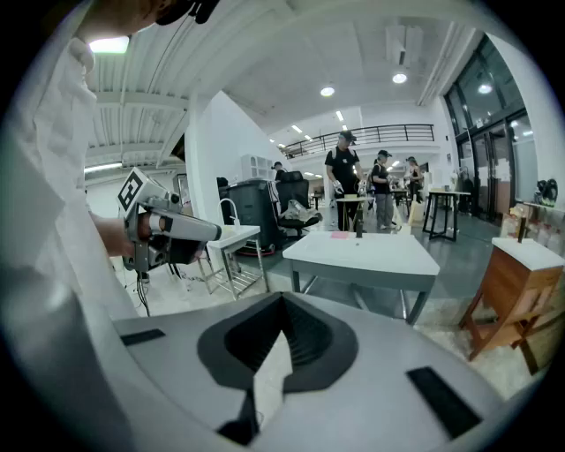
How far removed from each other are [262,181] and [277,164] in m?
1.712

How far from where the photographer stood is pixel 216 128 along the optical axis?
7.395 ft

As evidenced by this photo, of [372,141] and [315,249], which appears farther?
[372,141]

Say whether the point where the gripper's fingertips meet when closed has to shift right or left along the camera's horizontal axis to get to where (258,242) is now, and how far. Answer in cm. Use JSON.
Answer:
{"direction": "left", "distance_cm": 26.9}

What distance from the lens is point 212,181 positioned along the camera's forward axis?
157.4 cm

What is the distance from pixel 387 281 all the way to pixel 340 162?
69.72 inches

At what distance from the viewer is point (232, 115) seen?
8.381ft

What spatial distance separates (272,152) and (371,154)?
14.529ft

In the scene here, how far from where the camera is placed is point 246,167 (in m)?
3.029

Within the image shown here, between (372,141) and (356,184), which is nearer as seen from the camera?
(356,184)

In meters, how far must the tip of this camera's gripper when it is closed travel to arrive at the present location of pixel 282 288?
1.413

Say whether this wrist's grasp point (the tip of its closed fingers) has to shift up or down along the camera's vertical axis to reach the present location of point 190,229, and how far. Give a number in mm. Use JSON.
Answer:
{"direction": "up", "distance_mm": 50}

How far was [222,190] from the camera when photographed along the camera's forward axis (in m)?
1.860

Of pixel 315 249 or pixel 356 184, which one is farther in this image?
pixel 356 184

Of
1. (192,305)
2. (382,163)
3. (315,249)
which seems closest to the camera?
(315,249)

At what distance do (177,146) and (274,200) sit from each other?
9.784 feet

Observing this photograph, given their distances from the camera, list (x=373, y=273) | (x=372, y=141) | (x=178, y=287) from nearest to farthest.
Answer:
(x=373, y=273)
(x=178, y=287)
(x=372, y=141)

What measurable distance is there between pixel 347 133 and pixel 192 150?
6.946 ft

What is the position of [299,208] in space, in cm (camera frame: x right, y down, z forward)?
(22.0, -27.1, 192.9)

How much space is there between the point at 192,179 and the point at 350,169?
7.541 ft

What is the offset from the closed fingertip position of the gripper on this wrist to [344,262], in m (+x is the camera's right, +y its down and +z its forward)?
(0.272, 0.104, 0.441)

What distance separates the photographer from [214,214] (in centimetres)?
163.8

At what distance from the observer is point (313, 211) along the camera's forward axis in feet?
5.776

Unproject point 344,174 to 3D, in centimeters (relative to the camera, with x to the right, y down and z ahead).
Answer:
(87.7, -77.4, 177.1)

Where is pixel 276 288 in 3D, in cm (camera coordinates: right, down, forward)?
(-9.1, 69.5, 143.0)

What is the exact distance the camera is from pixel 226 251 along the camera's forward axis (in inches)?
43.26

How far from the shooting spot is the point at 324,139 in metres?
6.080
